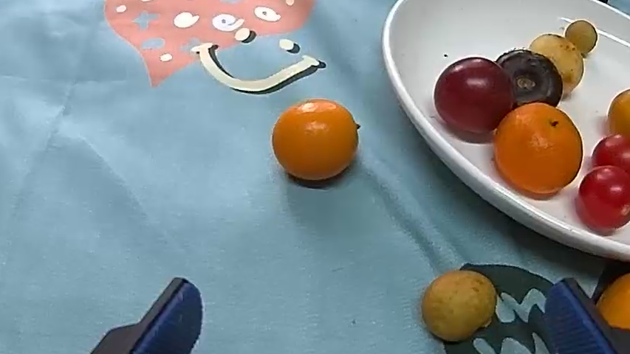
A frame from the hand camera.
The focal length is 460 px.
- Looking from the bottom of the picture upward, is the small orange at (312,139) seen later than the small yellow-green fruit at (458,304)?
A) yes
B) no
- A)
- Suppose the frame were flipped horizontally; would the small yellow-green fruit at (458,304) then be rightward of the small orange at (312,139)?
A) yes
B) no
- B)
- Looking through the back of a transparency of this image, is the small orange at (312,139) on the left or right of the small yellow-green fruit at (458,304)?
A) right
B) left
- A)
